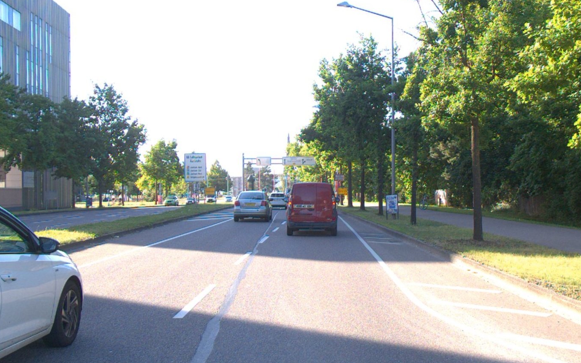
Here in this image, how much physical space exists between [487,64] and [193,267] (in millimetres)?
8163

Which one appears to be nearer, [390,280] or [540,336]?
[540,336]

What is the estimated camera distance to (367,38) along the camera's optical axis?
39.5 m

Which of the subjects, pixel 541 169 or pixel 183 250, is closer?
pixel 183 250

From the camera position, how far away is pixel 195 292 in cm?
1057

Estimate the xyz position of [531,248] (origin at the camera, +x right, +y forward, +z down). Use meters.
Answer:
(6.06, 17.01, 1.60)

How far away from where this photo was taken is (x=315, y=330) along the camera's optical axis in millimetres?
7629

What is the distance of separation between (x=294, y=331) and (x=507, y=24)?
10.8 metres

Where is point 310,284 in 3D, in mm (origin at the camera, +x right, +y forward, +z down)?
(337, 11476, 1638)

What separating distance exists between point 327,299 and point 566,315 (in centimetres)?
323

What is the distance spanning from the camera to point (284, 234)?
24.8 metres

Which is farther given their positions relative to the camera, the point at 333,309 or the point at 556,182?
the point at 556,182

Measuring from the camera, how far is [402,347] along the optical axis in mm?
6850

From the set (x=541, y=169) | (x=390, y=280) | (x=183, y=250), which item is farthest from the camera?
(x=541, y=169)

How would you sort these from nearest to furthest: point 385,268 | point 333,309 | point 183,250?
1. point 333,309
2. point 385,268
3. point 183,250

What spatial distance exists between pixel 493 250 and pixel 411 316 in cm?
779

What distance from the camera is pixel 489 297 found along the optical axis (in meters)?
10.1

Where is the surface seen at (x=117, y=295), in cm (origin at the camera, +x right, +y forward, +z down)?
(-251, 1015, 158)

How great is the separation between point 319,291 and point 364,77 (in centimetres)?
2969

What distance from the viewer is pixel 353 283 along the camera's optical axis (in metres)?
11.6

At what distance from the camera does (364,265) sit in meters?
14.4

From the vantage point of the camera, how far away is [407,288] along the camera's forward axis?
1097cm

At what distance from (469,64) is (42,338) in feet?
48.2
